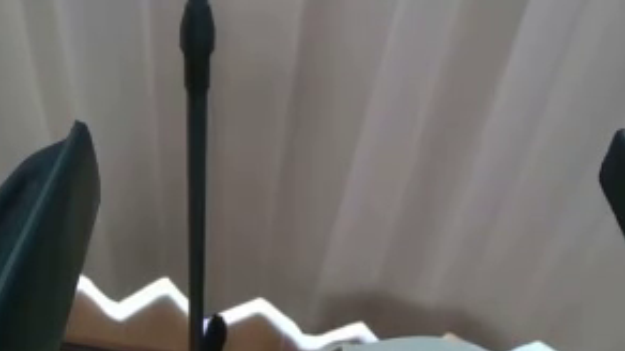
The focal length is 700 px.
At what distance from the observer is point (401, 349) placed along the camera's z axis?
1.080m

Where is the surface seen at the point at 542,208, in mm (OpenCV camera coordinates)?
(359, 52, 1093)

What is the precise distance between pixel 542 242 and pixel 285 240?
434mm

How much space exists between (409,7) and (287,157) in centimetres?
32.8

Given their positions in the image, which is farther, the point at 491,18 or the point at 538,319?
the point at 538,319

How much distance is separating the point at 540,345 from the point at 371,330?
336 mm

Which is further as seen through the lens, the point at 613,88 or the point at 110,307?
the point at 110,307

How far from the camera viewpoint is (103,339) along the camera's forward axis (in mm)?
1355

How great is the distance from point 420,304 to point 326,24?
2.023ft

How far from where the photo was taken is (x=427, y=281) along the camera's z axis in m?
1.254

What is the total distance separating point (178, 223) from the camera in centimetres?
125.3

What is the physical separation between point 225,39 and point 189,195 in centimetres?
23.7

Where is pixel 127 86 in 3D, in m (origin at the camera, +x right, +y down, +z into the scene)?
(-0.276, -0.132, 1.037)

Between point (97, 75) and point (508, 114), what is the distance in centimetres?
58.4

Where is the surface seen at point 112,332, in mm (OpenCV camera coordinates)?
(-395, 311, 1366)

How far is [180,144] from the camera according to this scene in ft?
3.612

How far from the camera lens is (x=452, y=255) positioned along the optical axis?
1196 mm

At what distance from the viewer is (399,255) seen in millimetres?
1216

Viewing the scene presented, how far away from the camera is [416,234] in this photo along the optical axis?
45.99 inches

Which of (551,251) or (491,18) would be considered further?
(551,251)

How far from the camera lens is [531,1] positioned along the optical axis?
839mm
